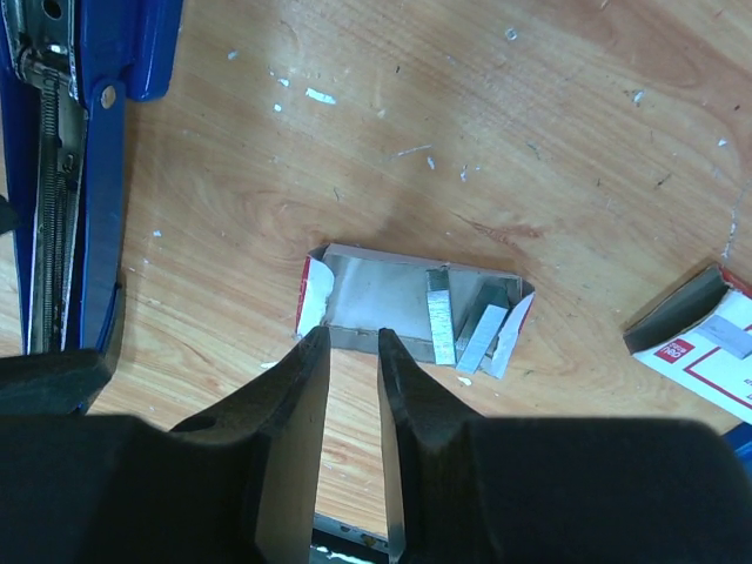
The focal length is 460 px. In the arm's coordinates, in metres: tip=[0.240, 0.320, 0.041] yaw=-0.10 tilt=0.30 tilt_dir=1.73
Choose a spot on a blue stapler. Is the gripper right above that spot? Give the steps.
Blue stapler: pixel (76, 58)
Going straight down, the gripper lands at: (360, 298)
Gap right in the picture ≈ -0.063 m
Gap up in the picture ≈ 0.083 m
Picture right, in the arm's axes = (cos(yaw), sin(yaw)) = (cos(-0.10), sin(-0.10)) = (0.995, -0.100)
Picture up, in the arm's axes = (-sin(yaw), cos(yaw)) = (0.100, 0.995)
Move = gap right · picture right + gap up · picture up = -0.063 · (0.995, -0.100) + 0.083 · (0.100, 0.995) = (-0.054, 0.089) m
New position = tip + move = (0.240, 0.320) + (-0.054, 0.089) = (0.186, 0.409) m
Length of the move = √((-0.054)² + 0.089²) = 0.104 m
Lined up (within 0.02 m)? 0.104 ≥ 0.02, so no
